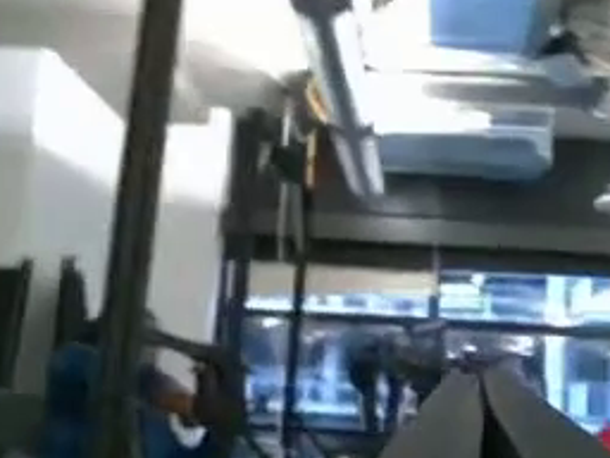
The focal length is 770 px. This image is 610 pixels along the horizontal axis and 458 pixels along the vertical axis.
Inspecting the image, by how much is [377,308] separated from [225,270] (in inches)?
37.19

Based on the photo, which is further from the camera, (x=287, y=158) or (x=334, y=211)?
(x=334, y=211)

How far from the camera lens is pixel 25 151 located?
151.51 inches

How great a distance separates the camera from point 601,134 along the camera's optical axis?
181.81 inches

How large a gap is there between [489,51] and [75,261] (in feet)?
7.62

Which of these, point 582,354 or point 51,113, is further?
point 582,354

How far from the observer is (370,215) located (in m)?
4.87

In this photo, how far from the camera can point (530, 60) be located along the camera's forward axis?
3.92 meters

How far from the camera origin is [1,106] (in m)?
3.94

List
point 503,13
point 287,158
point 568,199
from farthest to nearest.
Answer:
point 568,199 > point 503,13 > point 287,158

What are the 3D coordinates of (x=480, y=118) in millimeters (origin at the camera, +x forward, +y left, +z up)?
(4402, -1008, 633)

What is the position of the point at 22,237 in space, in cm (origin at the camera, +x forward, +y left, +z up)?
(372.7, 125.4, -4.6)

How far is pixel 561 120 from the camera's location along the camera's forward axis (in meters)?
4.37

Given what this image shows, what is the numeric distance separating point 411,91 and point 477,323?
1447 millimetres

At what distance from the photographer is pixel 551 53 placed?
12.668 feet

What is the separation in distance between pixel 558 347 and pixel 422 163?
4.565 feet

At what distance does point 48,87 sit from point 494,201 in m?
2.56

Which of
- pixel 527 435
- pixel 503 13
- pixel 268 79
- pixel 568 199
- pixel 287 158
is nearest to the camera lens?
pixel 527 435

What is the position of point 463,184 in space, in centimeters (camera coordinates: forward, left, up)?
(482.1, -100.0, 27.6)

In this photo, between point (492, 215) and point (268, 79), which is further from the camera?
point (492, 215)

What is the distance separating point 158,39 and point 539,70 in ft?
11.46

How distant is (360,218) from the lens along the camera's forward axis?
4.88 meters

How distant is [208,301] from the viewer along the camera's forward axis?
14.108ft
